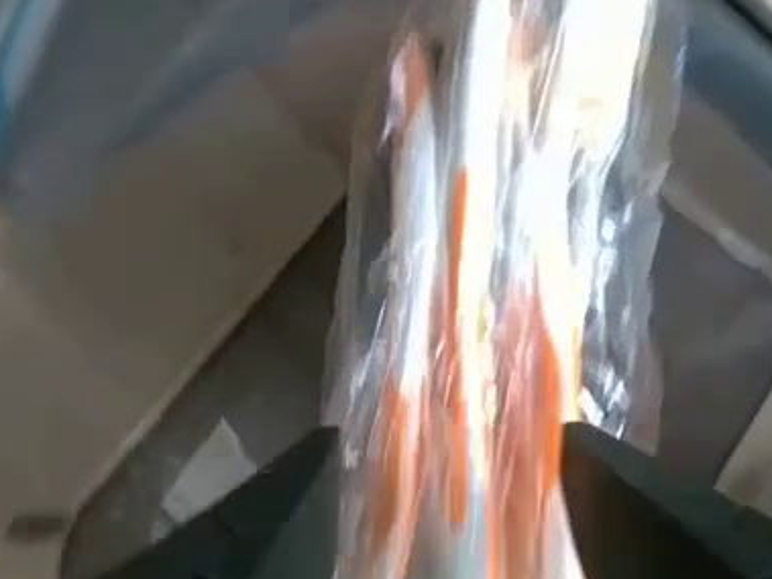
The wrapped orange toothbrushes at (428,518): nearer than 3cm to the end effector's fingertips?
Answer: Yes
